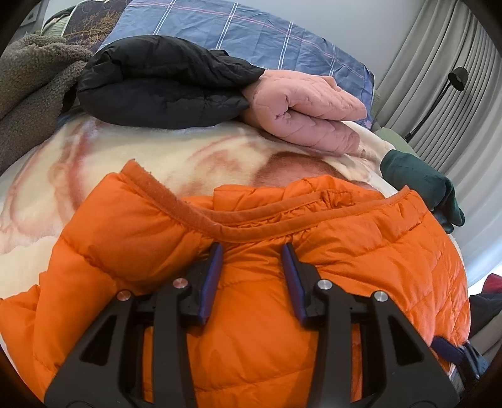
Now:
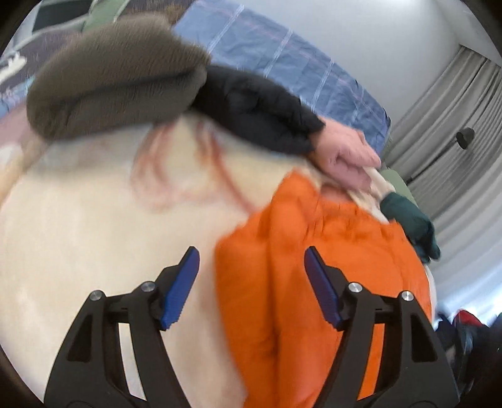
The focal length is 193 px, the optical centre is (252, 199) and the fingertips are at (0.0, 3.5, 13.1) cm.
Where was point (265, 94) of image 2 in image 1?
[126, 50]
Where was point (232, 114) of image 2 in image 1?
[84, 95]
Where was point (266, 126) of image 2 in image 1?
[141, 93]
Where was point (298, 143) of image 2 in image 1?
[214, 104]
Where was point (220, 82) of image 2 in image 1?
[87, 65]
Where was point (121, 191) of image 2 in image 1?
out of view
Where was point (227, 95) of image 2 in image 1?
[83, 75]
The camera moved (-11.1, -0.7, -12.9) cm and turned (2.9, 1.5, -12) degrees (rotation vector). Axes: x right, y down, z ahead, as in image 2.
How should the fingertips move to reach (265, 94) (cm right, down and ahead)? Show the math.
Match in image 1: (126, 50)
Lens distortion: too large to triangulate
Estimated depth ≈ 24.5 cm
Right of the camera ≈ 1.9 cm
Down from the camera ≈ -14.9 cm
Offset = (right, down, depth) - fingertips = (1.9, -14.9, 24.5) - (0.0, 3.5, 13.1) = (1.9, -18.4, 11.4) cm
Is that point where the fingertips would close? no
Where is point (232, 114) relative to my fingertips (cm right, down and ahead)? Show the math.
Match in image 1: (84, 95)
Lens distortion: too large to triangulate
Estimated depth ≈ 24.2 cm
Right of the camera ≈ -2.7 cm
Down from the camera ≈ -11.4 cm
Offset = (right, down, depth) - fingertips = (-2.7, -11.4, 24.2) - (0.0, 3.5, 13.1) = (-2.7, -14.9, 11.1) cm
Is that point where the fingertips would close? no
